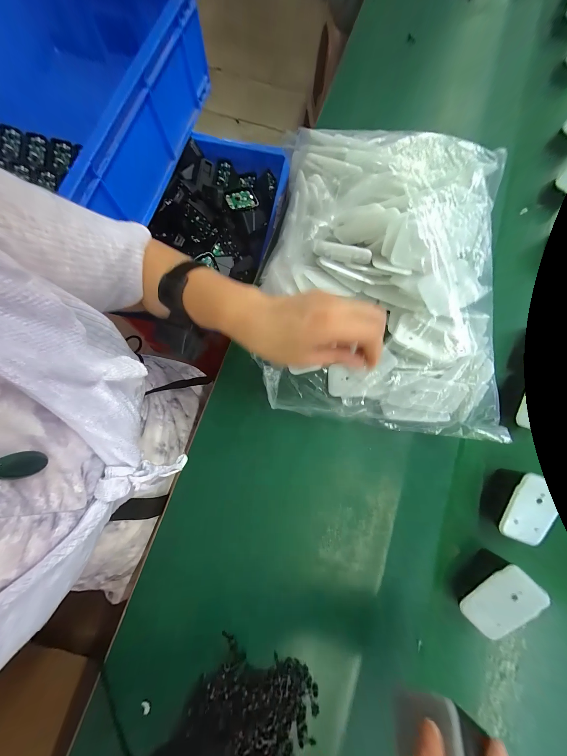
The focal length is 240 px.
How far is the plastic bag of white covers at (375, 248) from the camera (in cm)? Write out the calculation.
Opposite edges: (383, 131), (385, 427)
Physical size ≈ 32.4 cm
Apparent size = √((385 - 383)² + (427 - 131)²) = 296 px
Depth = focal length · physical size / apparent size = 240 · 32.4 / 296 = 26.3 cm
